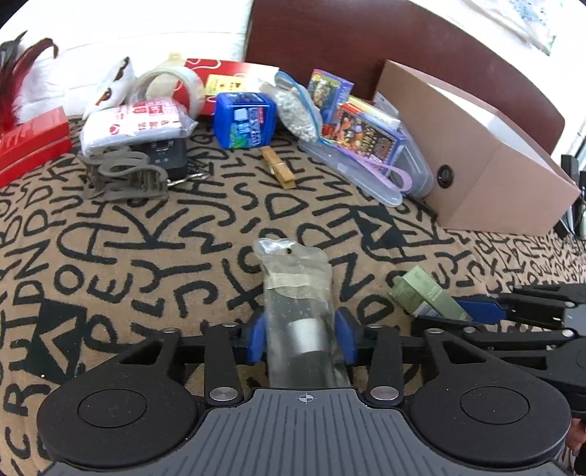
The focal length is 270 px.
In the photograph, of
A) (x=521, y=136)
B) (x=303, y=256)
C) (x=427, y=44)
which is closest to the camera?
(x=303, y=256)

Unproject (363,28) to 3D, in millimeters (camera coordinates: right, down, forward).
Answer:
(90, -334, 306)

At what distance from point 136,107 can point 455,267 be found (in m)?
0.342

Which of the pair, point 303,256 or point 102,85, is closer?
point 303,256

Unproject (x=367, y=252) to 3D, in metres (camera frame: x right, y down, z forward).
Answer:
(0.052, 0.003, 0.219)

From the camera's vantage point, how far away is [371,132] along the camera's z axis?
274mm

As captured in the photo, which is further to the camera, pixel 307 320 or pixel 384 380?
pixel 307 320

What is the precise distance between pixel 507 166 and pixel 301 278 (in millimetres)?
228

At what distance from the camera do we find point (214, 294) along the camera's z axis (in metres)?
0.164

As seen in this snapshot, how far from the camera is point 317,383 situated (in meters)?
0.115

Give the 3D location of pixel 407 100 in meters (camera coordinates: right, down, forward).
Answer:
(0.139, -0.199, 0.310)

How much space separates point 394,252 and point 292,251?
9.8 cm

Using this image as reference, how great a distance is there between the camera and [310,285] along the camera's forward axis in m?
0.150

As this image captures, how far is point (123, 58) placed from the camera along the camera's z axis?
19.0 cm

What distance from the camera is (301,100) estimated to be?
25.5cm

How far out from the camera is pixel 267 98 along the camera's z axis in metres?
0.263

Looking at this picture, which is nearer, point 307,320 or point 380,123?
point 307,320

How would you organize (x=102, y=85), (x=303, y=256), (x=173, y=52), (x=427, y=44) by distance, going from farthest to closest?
1. (x=427, y=44)
2. (x=173, y=52)
3. (x=102, y=85)
4. (x=303, y=256)

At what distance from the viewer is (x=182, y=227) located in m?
0.192

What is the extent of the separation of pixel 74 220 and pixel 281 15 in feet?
1.193

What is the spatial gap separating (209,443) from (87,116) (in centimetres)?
32.1

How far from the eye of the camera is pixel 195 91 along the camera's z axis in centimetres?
24.5

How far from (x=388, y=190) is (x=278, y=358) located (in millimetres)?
209
